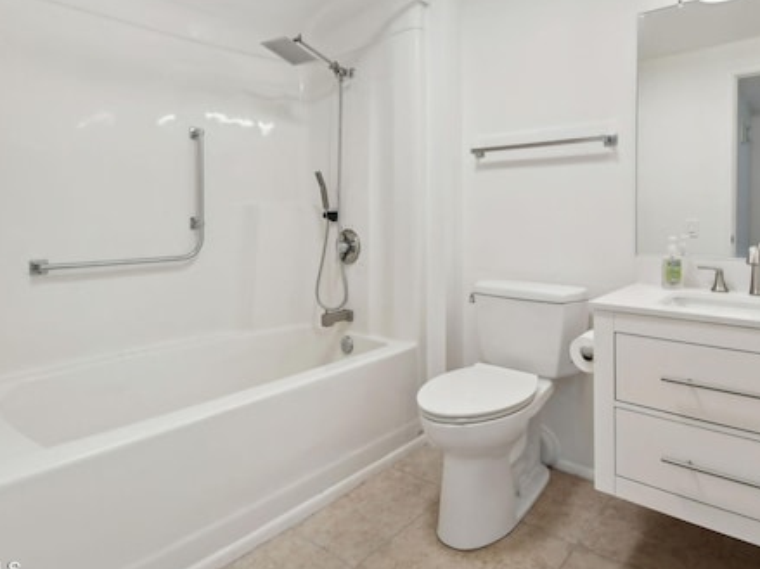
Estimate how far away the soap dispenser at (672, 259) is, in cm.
167.4
